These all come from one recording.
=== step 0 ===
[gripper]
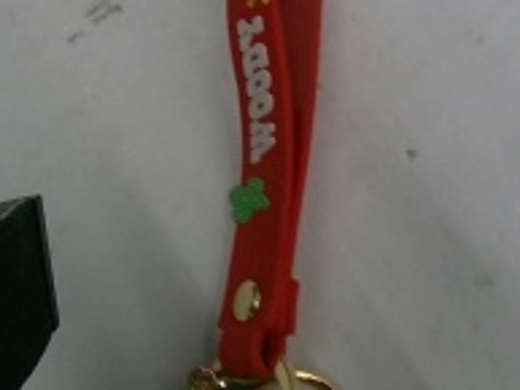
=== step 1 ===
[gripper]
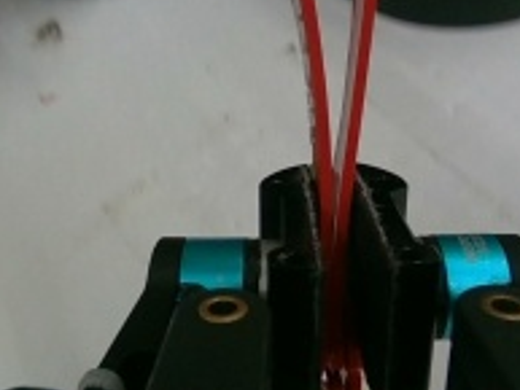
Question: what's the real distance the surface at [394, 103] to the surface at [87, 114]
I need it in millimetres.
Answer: 157

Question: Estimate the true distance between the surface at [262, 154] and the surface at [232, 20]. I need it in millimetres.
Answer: 94

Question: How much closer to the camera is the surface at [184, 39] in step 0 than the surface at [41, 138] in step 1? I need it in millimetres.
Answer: 161

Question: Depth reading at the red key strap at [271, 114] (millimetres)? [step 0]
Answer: 128

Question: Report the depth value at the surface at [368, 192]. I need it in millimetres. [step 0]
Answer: 132

